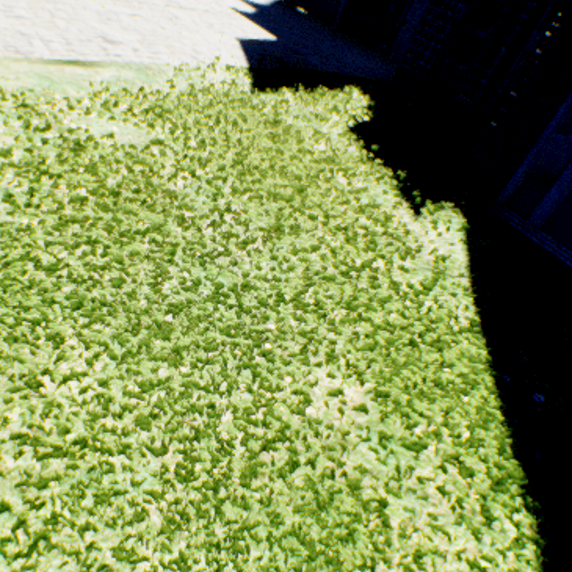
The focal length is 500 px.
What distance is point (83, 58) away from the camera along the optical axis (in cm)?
943

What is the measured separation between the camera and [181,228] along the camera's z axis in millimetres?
5998

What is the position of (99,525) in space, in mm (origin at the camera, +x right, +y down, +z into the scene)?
(-1254, 1610, 3196)

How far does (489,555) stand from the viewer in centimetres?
393

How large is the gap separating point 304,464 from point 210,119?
6750 millimetres

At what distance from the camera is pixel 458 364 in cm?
542

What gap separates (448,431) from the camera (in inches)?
183

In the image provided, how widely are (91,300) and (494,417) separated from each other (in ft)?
13.2

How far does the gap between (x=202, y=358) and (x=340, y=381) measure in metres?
1.34

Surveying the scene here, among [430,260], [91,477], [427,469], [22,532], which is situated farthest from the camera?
[430,260]

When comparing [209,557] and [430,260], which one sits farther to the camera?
[430,260]

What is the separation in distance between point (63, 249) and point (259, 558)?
3654 millimetres

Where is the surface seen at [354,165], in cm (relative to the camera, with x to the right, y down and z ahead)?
(110, -202, 870)

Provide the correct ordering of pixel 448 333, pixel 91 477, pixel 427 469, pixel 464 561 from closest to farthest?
1. pixel 91 477
2. pixel 464 561
3. pixel 427 469
4. pixel 448 333

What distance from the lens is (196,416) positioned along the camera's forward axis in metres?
4.20

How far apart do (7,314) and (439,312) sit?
465 centimetres

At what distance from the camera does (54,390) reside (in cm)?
396

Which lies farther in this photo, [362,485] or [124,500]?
[362,485]

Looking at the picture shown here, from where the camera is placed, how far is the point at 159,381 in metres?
4.36

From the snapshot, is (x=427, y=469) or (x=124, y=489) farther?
(x=427, y=469)

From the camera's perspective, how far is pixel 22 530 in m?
3.06

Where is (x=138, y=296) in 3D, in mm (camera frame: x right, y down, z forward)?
(-1535, 118, 5017)

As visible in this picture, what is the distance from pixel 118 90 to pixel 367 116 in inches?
194
